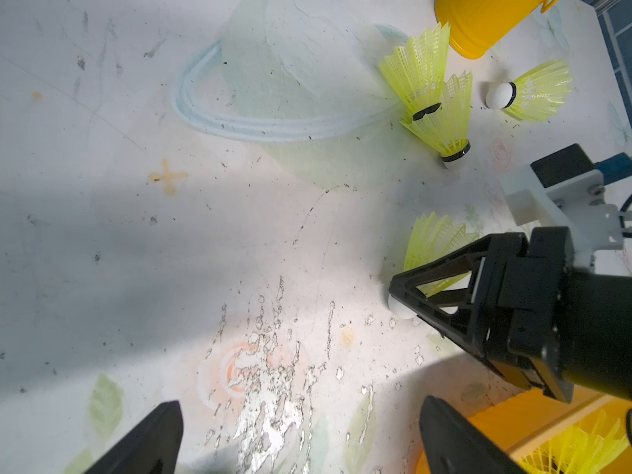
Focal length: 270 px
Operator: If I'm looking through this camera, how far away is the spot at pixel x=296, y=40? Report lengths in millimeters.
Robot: 244
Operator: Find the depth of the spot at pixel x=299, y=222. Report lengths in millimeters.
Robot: 210
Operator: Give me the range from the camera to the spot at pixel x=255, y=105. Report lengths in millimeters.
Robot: 214
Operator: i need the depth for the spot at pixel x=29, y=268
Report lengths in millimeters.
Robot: 135
